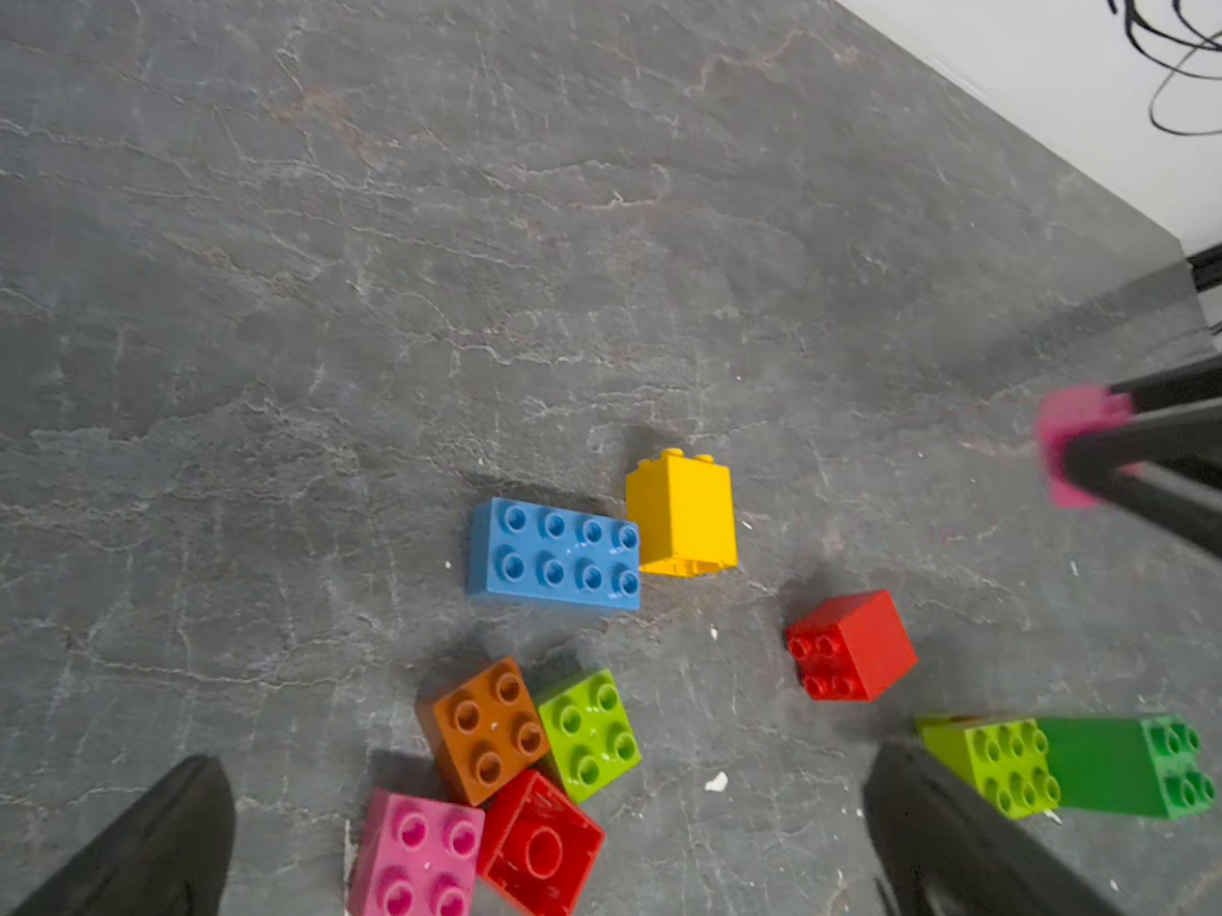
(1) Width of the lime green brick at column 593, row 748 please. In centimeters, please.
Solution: 3.0 centimeters.
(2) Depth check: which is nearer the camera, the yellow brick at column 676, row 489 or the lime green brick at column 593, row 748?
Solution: The lime green brick.
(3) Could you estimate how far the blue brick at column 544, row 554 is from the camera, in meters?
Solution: 0.252 meters.
